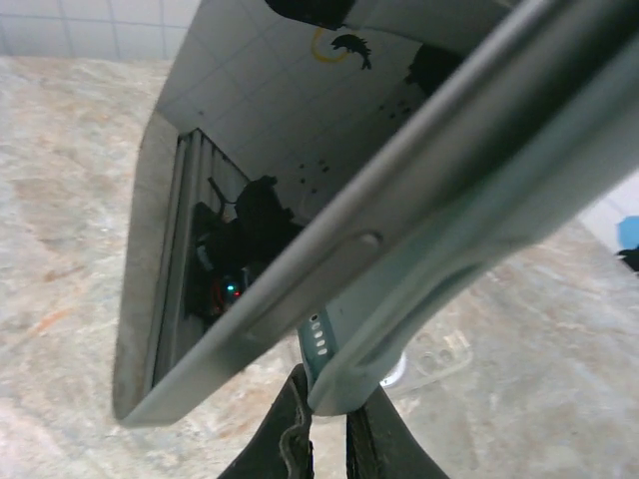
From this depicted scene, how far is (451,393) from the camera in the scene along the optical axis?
31.5 cm

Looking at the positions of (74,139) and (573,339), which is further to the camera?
(74,139)

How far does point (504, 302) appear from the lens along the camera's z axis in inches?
15.49

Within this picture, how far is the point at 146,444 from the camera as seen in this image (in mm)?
249

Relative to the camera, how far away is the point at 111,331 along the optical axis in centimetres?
29.4

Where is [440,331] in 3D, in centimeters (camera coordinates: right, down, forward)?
(10.7, 8.3, 35.4)

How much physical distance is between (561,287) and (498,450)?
21.5cm

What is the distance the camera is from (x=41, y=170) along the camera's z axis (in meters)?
0.39

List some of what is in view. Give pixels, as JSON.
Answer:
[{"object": "pale case", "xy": [438, 279]}]

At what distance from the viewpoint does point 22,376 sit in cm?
26.1

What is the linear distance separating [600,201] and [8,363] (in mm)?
646

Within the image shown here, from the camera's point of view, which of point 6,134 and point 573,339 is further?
point 6,134

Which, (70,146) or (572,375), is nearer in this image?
(572,375)

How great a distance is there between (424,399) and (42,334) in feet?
0.96

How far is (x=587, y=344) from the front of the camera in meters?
0.38

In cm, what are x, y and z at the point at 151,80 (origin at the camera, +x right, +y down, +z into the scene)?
(-24.3, -22.6, 54.8)

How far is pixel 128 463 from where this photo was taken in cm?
24.0

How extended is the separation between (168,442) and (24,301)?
0.524 feet
